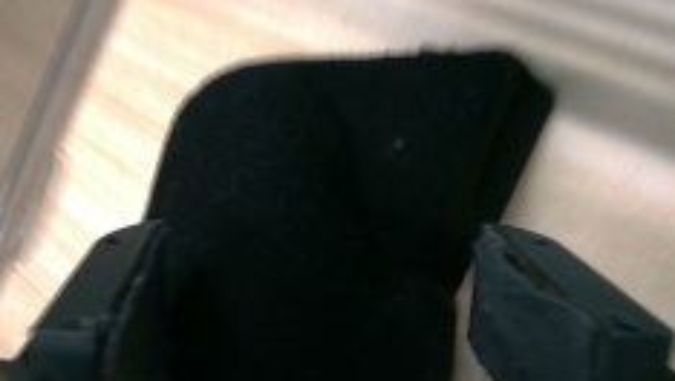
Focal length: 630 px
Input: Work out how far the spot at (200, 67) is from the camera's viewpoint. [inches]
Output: About 7 in
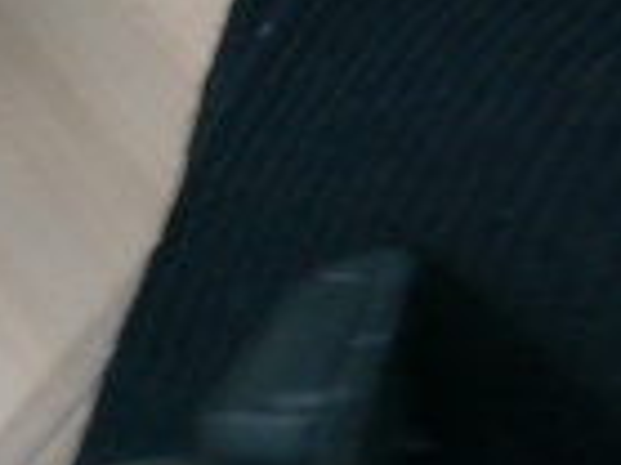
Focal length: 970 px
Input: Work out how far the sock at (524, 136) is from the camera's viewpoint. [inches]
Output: About 4 in
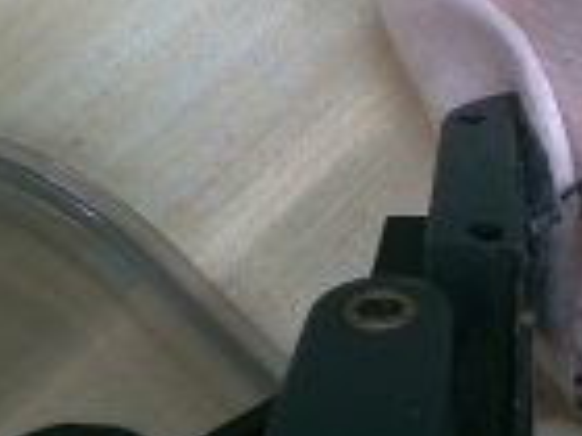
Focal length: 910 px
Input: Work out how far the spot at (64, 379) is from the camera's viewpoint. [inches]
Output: About 4 in
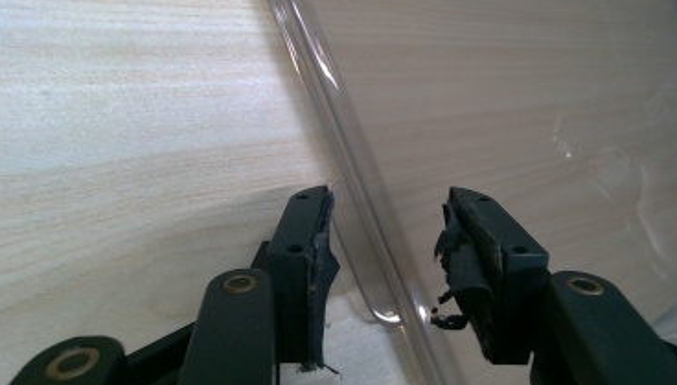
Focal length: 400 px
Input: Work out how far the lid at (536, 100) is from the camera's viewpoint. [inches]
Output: About 7 in
